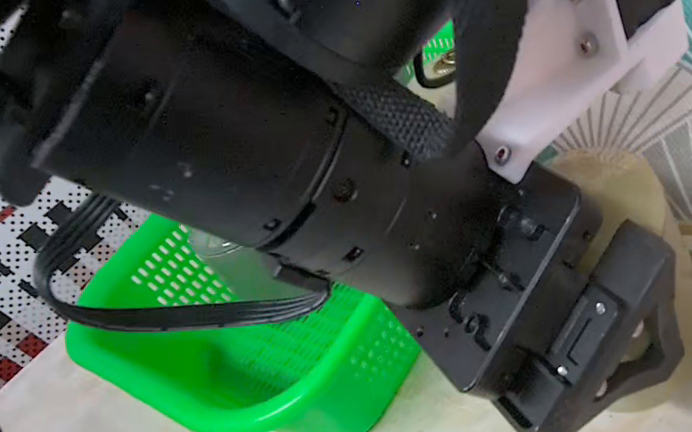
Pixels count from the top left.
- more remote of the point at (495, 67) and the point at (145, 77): point at (145, 77)
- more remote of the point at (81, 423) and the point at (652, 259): point at (81, 423)
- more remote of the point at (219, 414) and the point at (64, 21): point at (219, 414)
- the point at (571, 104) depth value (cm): 17.6
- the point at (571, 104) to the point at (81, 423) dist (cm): 52.3
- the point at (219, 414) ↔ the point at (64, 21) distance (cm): 24.6
